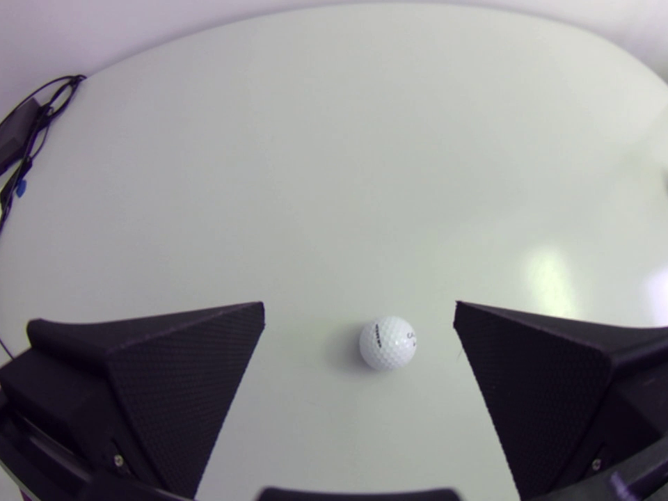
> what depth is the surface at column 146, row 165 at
0.328 meters
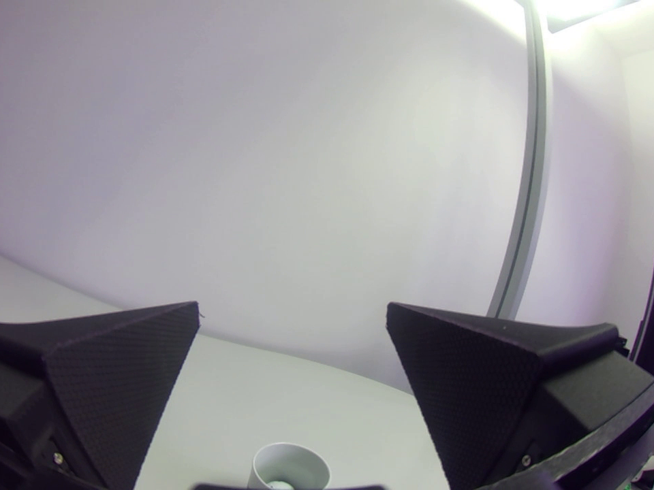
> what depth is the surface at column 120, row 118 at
0.581 meters
